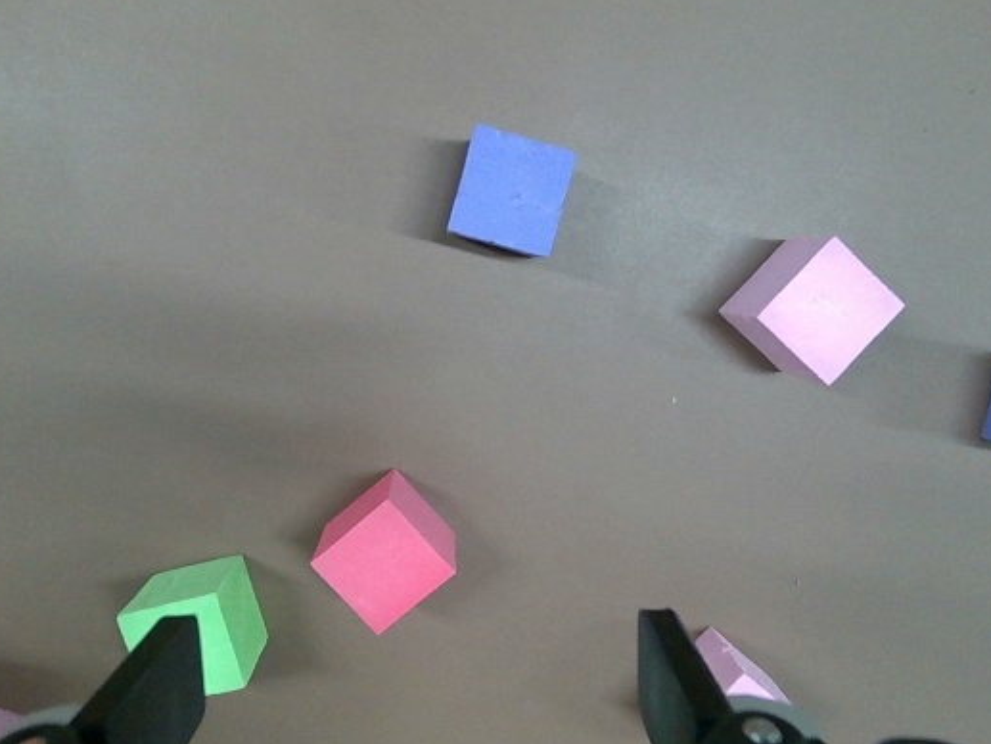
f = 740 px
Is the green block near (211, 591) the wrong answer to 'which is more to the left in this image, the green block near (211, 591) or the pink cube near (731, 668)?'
No.
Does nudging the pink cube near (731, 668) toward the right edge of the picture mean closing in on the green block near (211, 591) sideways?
No.
